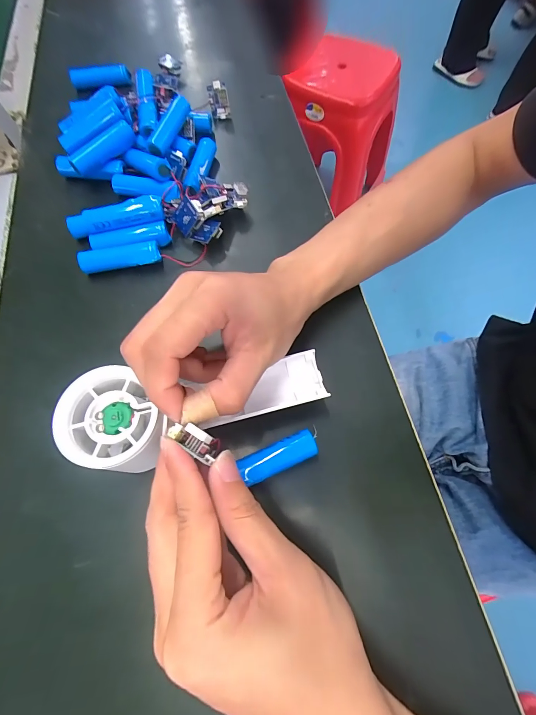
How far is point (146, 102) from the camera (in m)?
0.31
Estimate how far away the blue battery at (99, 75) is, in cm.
38.2
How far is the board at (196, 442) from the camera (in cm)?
16.6
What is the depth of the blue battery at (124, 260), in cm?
28.2
